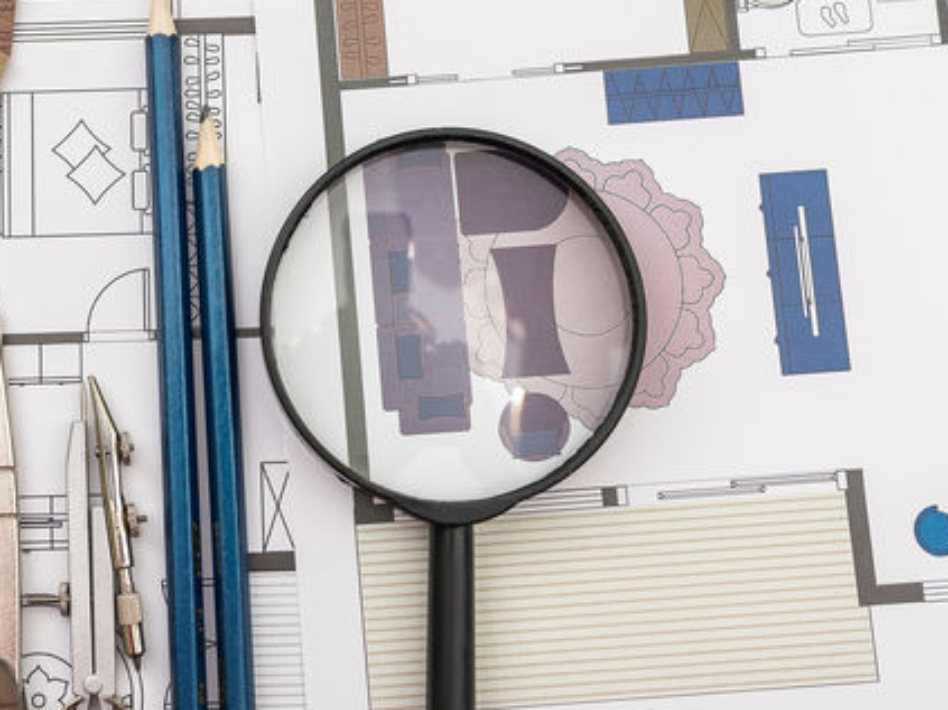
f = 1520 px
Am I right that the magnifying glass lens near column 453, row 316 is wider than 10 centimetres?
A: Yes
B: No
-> B
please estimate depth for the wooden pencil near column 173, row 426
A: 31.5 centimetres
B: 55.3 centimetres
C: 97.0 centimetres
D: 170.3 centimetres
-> A
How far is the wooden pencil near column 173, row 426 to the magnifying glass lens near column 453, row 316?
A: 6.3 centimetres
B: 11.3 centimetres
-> A
